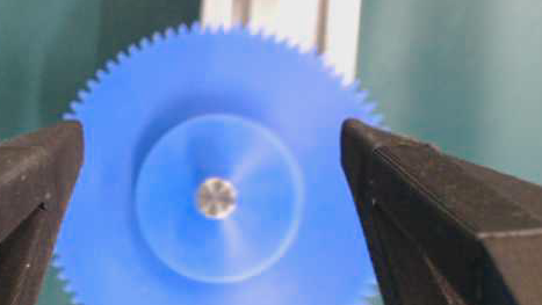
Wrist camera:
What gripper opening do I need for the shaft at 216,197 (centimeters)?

approximately 1.1 cm

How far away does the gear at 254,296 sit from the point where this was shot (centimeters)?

approximately 22.3 cm

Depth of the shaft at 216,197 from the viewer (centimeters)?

approximately 20.1 cm

